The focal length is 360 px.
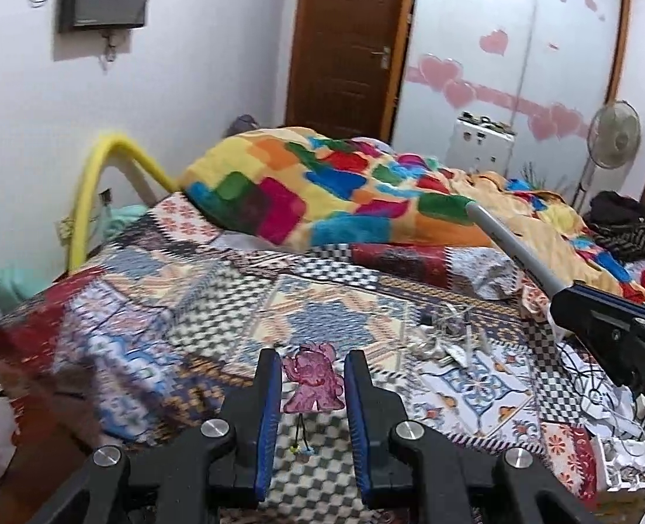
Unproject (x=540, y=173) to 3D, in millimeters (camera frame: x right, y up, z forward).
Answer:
(1504, 615, 2095)

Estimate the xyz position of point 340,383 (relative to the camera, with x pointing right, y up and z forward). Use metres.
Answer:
(0.006, -0.040, 0.113)

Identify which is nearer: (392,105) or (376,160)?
(376,160)

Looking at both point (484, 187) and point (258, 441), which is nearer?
point (258, 441)

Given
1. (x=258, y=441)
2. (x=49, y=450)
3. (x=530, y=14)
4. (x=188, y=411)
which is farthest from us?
(x=530, y=14)

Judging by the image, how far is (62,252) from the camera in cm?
108.5

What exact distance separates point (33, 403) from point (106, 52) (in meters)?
1.236

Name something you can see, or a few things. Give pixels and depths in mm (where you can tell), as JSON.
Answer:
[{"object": "patchwork cover", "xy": [196, 316], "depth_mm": 516}, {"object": "small pink elephant-shaped charm", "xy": [310, 382], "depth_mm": 113}, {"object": "marker", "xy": [506, 240]}, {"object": "colourful blanket", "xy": [314, 186], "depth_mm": 899}]

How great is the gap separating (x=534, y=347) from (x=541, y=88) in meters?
2.036

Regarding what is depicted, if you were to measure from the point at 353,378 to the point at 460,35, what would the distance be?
7.832 feet

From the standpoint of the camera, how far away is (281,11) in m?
2.399

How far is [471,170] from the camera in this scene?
6.105 feet

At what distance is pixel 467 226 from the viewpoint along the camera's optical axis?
0.766m

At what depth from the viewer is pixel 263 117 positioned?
9.044 ft

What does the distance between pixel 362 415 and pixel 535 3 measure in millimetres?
2599

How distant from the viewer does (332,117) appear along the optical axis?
285.8 cm

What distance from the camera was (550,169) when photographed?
2062 mm

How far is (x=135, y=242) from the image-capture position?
2.269 ft
